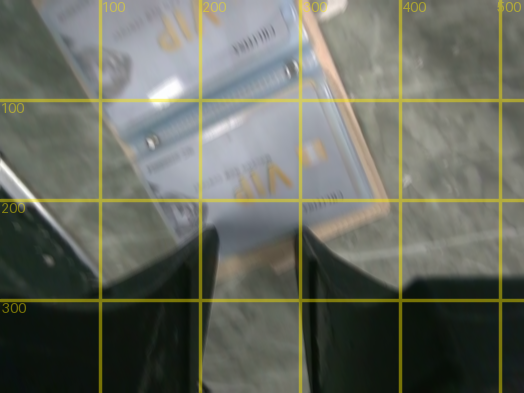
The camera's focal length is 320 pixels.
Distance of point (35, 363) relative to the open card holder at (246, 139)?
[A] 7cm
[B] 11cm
B

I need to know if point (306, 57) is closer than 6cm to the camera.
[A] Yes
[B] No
B

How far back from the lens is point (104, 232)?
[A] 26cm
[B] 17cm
B

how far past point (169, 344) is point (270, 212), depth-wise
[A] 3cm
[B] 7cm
B

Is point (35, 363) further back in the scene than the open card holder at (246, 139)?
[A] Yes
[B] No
B

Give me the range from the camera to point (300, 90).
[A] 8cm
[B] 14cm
B

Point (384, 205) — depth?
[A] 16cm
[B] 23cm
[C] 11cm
A

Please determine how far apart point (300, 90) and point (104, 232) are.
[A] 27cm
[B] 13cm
B

